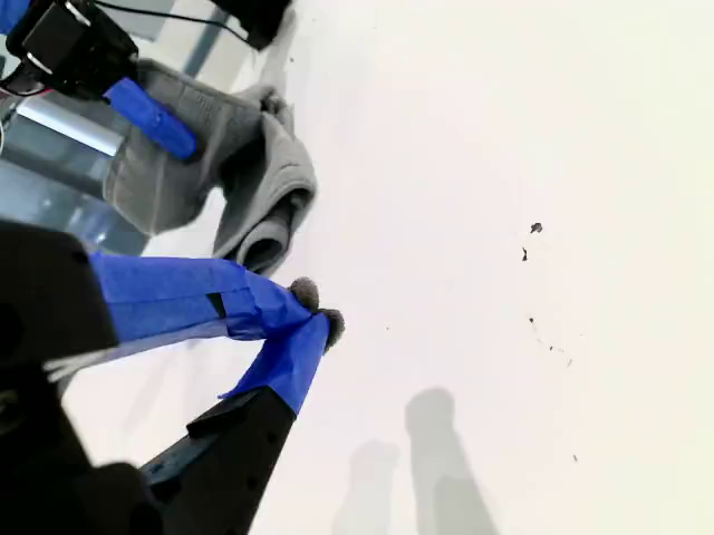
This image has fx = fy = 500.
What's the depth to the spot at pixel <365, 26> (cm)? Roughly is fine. approximately 34 cm
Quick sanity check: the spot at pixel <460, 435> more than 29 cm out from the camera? no
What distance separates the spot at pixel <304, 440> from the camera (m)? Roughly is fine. approximately 0.20 m
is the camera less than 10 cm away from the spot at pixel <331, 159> no
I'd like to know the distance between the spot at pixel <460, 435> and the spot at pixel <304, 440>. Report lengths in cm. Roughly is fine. approximately 8 cm
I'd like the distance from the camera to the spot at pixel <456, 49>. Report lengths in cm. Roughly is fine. approximately 23 cm
